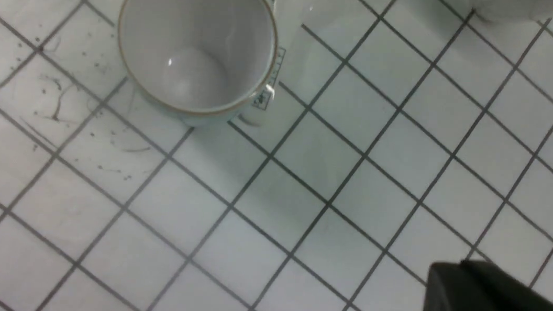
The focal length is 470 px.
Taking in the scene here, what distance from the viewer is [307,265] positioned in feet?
0.964

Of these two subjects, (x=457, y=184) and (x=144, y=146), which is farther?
(x=457, y=184)

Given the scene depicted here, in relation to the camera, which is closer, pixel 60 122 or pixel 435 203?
pixel 60 122

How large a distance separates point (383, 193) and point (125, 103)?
0.171 metres

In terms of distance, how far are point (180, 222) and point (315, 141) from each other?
0.099 meters

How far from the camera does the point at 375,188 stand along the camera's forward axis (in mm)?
309

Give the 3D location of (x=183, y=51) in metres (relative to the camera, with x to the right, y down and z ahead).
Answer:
(-0.057, -0.063, 0.293)

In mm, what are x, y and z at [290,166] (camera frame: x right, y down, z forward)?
(9, 7, 301)

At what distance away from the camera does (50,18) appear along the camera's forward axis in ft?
0.948

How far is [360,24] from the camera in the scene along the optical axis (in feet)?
1.060

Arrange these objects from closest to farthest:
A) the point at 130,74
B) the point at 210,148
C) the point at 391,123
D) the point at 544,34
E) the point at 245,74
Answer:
1. the point at 130,74
2. the point at 245,74
3. the point at 210,148
4. the point at 391,123
5. the point at 544,34

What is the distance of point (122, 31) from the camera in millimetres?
220

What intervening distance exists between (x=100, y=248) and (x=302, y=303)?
12.4 centimetres

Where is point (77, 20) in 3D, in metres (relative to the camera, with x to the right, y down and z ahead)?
(-0.119, -0.080, 0.292)

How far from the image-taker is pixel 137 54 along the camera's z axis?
23.8 centimetres

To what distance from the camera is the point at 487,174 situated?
32.4 cm

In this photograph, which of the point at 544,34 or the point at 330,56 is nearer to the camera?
the point at 330,56

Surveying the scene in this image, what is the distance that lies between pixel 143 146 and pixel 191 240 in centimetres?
6.3

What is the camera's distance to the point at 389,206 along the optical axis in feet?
1.014

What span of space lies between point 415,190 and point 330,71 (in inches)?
3.83

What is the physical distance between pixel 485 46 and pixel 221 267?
0.779 ft

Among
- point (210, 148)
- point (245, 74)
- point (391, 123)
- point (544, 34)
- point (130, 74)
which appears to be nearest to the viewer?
point (130, 74)

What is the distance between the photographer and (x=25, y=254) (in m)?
0.268
